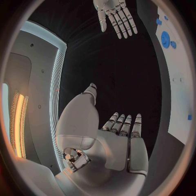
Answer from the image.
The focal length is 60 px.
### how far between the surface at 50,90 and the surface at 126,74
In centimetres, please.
144.5

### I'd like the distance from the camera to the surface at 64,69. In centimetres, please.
110.9

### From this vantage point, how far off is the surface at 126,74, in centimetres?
55.2

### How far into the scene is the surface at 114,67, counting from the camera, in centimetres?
61.9

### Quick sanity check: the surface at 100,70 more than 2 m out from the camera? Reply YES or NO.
NO.

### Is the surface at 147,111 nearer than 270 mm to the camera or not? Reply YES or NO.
NO.

